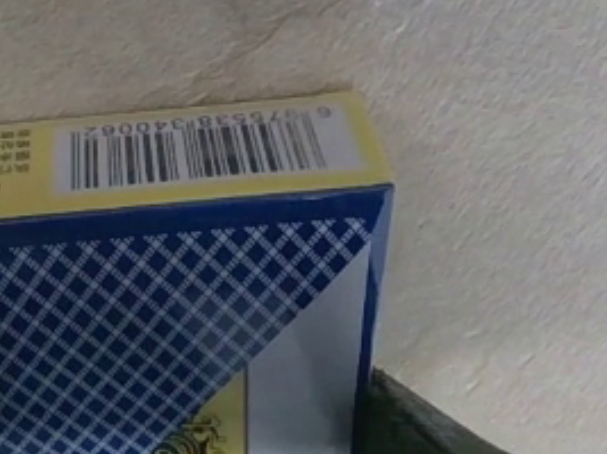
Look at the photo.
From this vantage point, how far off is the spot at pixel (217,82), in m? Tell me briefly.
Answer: The spot at pixel (217,82) sits about 0.122 meters away.
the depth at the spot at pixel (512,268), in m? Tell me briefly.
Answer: The depth is 0.153 meters.
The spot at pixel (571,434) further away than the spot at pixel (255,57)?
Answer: yes
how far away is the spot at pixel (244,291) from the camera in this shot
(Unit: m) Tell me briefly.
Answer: It's 0.115 meters away.
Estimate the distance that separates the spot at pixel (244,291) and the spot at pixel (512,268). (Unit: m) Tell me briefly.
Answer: I get 0.053 meters.
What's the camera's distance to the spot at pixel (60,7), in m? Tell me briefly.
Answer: Around 0.111 meters.
